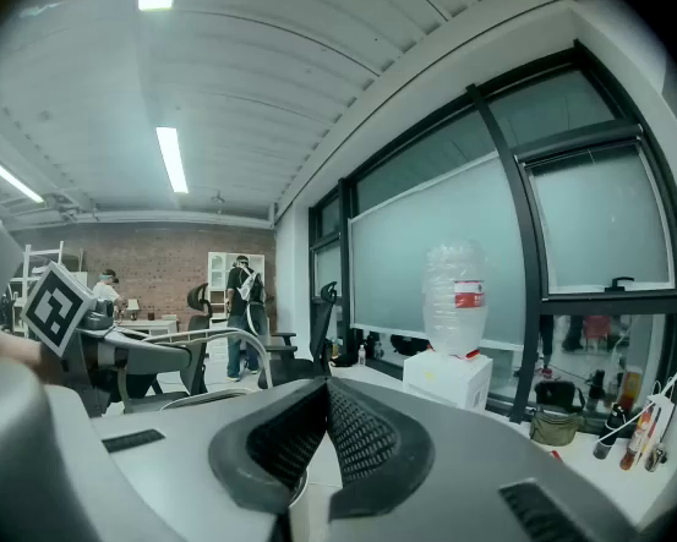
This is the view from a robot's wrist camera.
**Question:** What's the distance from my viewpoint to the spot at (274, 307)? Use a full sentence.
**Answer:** From where the picture was taken, the spot at (274, 307) is about 11.6 feet away.

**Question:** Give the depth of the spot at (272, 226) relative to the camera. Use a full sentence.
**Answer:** The estimated depth of the spot at (272, 226) from the camera is 11.6 feet.

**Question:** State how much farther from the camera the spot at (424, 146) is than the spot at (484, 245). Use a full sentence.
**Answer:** The depth of the spot at (424, 146) minus the depth of the spot at (484, 245) comes out to 1.4 feet.

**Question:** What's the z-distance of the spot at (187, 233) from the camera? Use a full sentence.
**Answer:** Along the camera's viewing axis, the spot at (187, 233) is 9.5 feet out.

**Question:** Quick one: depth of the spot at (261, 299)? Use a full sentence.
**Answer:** The spot at (261, 299) sits 8.4 feet from the camera.

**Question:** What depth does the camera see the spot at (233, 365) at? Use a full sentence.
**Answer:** As far as I can tell, the spot at (233, 365) is 6.6 feet from the camera.

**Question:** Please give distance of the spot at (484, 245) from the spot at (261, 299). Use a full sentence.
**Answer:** The 3D distance between the spot at (484, 245) and the spot at (261, 299) comes to 8.6 feet.

